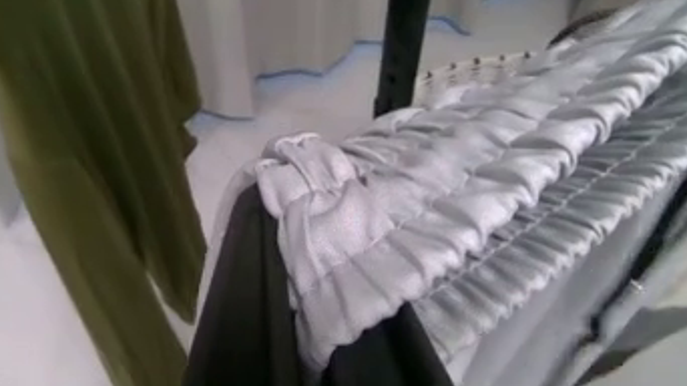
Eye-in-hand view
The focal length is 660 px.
Seen from the camera, the surface at (669, 328) lies at a depth of 0.95 m.
Looking through the camera, the surface at (278, 73) is about 1.58 m away.
The surface at (213, 177) has a depth from the camera of 1.37 m.
